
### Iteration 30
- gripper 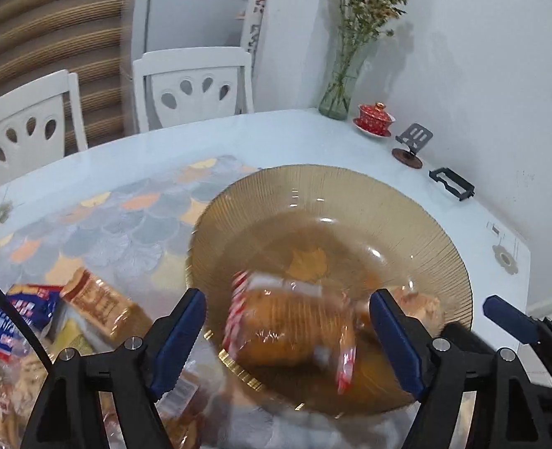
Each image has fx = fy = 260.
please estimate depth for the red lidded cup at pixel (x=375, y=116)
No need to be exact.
572 mm.
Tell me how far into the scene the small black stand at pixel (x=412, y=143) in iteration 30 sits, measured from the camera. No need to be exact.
519 mm.
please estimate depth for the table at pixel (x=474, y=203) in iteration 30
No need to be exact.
480 mm.

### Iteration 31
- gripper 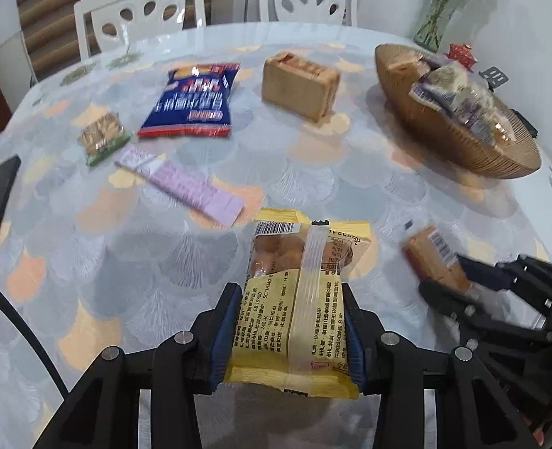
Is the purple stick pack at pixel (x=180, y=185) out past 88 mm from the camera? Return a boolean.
True
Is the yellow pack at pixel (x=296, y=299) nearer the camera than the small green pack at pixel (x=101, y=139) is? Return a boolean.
True
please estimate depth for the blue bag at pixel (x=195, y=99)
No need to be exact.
205 mm.

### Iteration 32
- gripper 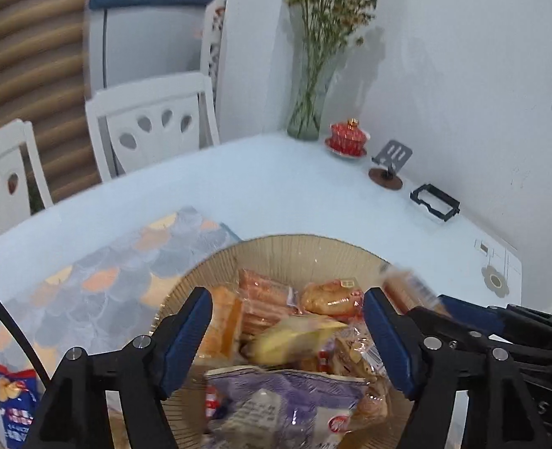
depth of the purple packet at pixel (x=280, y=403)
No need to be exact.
108 mm.
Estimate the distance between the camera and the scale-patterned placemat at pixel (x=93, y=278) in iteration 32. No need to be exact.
251 mm.
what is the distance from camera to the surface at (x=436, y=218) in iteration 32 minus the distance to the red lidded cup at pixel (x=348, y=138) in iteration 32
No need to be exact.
-101 mm.
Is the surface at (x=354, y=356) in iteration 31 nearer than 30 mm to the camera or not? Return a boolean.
False
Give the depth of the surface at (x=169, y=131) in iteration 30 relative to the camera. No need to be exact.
459 mm.
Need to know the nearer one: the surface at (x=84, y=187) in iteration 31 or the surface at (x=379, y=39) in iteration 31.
The surface at (x=84, y=187) in iteration 31.
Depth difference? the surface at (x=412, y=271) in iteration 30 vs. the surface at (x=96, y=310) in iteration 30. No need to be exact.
102 mm.
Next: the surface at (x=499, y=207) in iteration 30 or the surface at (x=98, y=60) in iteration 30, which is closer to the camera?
The surface at (x=499, y=207) in iteration 30.
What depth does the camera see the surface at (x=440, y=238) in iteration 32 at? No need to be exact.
412 mm.
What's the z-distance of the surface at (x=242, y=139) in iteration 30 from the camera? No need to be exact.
467 mm.
